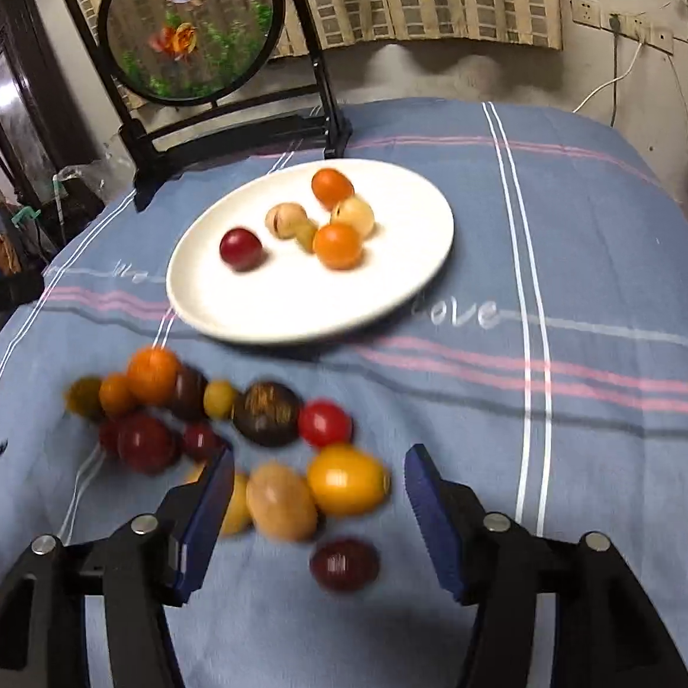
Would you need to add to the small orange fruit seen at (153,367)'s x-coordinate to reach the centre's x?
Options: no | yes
yes
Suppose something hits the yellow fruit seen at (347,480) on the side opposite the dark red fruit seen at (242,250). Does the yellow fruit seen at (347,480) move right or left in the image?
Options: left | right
left
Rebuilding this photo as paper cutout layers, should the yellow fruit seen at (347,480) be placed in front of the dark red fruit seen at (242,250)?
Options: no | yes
yes
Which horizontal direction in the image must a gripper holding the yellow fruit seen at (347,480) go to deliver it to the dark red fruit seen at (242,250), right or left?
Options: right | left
left
